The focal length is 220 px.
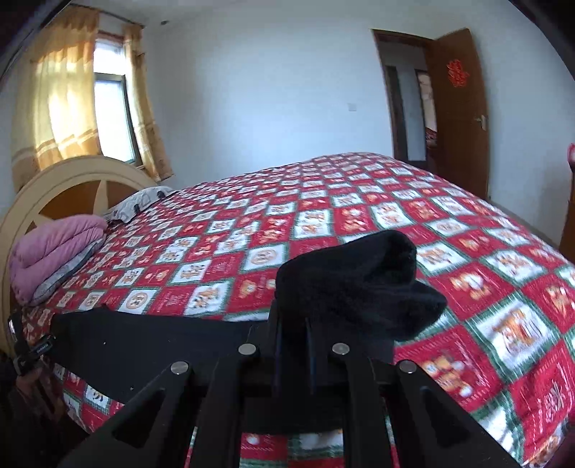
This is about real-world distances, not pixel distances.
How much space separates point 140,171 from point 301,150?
5.446 ft

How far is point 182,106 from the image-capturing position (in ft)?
6.421

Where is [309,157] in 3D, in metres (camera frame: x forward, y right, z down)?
(2.293, 0.214, -0.997)

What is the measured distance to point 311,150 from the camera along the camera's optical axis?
225.9cm

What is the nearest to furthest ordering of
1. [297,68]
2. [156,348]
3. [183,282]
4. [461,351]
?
1. [461,351]
2. [156,348]
3. [183,282]
4. [297,68]

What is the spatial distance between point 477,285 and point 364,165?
907 millimetres

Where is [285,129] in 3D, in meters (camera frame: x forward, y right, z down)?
(2.146, -0.042, -1.283)

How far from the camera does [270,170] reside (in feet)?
4.662

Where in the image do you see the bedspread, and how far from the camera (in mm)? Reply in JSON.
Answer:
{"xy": [359, 216], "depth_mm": 523}

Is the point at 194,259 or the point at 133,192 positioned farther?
the point at 133,192

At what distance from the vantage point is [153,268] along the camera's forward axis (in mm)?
475

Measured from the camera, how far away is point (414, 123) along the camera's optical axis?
317.6 cm

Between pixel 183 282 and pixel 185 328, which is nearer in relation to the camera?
pixel 185 328

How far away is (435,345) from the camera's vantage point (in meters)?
0.166

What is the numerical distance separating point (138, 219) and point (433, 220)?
1.324 metres

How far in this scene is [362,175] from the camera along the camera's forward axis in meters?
0.851

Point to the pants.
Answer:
(344, 287)

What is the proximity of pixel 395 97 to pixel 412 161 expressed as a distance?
125.5 cm

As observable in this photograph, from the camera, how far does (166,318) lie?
0.287 metres
